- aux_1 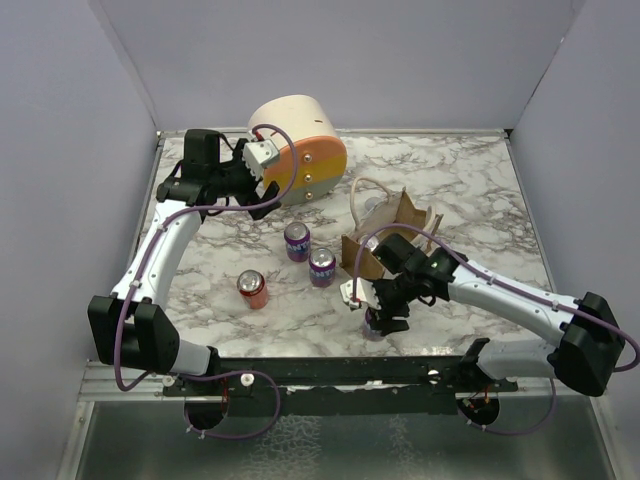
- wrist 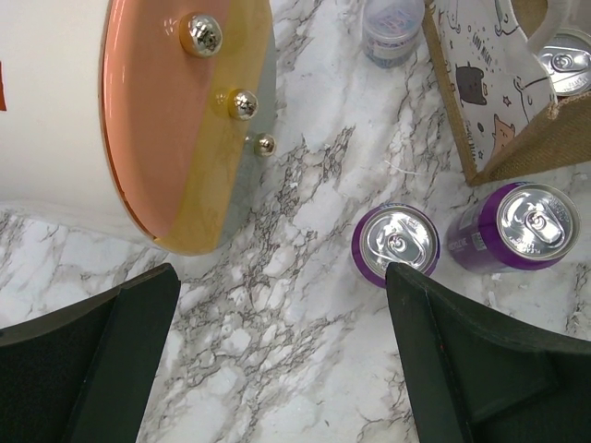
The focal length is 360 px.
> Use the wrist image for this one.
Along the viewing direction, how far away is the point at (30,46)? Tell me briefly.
15.9 cm from the camera.
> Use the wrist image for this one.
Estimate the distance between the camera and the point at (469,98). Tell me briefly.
Roughly 33.1 cm.
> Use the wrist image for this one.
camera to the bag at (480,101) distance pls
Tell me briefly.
It's about 31.2 cm away.
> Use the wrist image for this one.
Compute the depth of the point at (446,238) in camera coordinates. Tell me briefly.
Somewhere near 36.1 cm.
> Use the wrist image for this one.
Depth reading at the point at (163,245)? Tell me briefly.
That's 22.7 cm.
